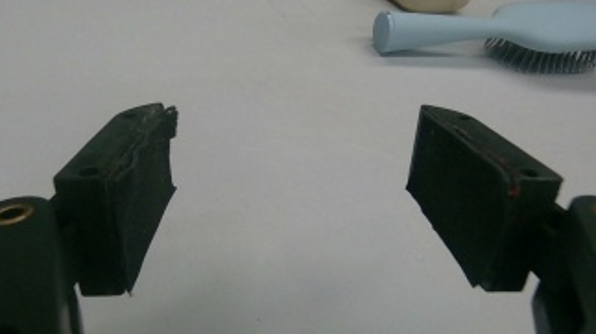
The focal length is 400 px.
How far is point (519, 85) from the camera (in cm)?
31.4
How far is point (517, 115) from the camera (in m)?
0.28
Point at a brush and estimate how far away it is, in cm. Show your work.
Location: (548, 35)
Opposite edges: (505, 6), (505, 63)
Span in pixels = 63 - 6 = 57 px
Real span ≈ 4.8 cm
Depth = focal length · real span / span in pixels = 400 · 4.8 / 57 = 33.7 cm
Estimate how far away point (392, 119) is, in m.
0.25
